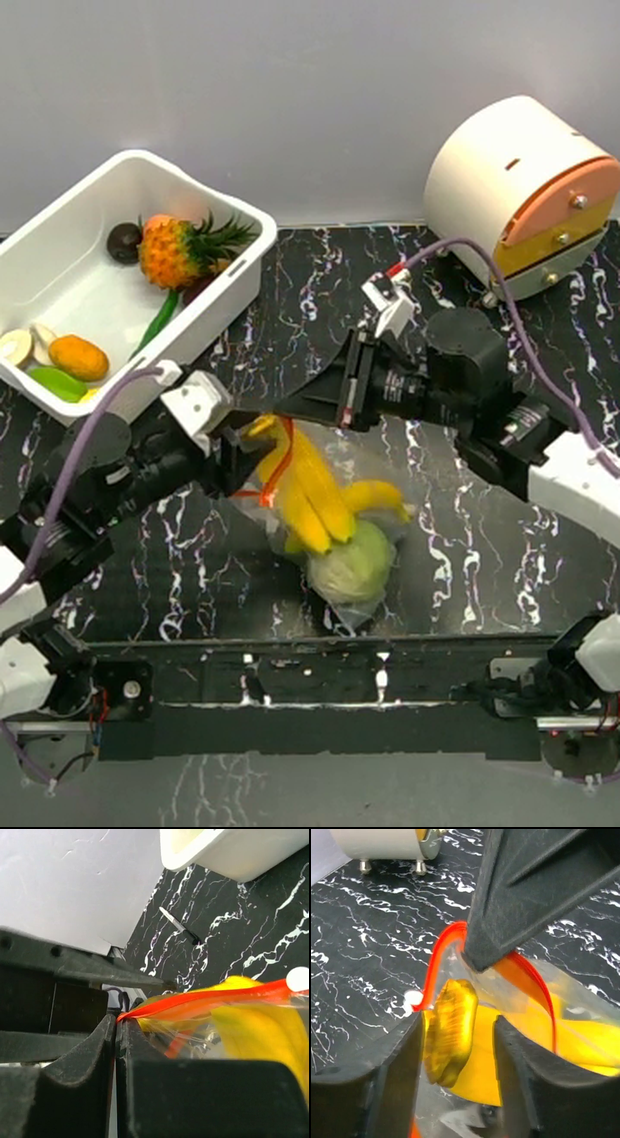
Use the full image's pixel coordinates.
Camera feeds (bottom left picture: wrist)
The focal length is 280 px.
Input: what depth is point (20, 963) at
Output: Roughly 0.177 meters
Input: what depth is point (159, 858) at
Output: Roughly 0.677 meters
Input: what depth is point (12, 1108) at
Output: Roughly 0.031 meters
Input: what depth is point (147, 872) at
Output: Roughly 0.694 meters
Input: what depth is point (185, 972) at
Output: Roughly 0.530 meters
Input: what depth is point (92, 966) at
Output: Roughly 0.184 meters
